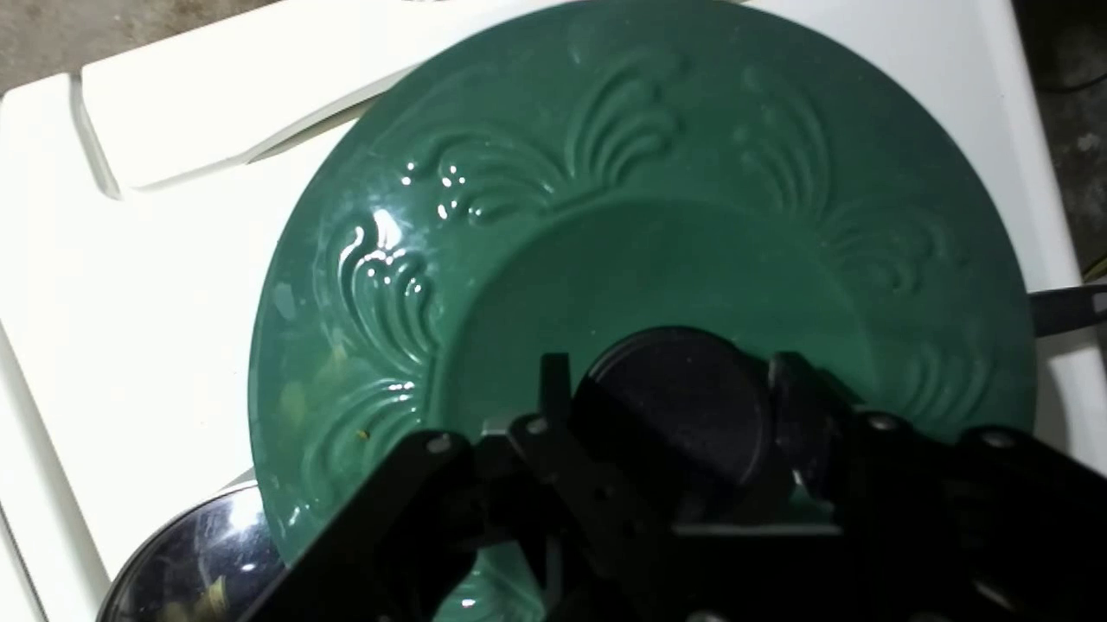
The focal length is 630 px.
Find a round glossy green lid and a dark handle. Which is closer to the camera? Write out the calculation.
Round glossy green lid: pixel (647, 162), depth ≈ 16.3 cm
Dark handle: pixel (1066, 309), depth ≈ 36.0 cm
Compare the depths: 16.3 < 36.0
Closer to the camera: round glossy green lid
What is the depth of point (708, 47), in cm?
16.2
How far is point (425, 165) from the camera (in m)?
0.16
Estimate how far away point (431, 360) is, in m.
0.17
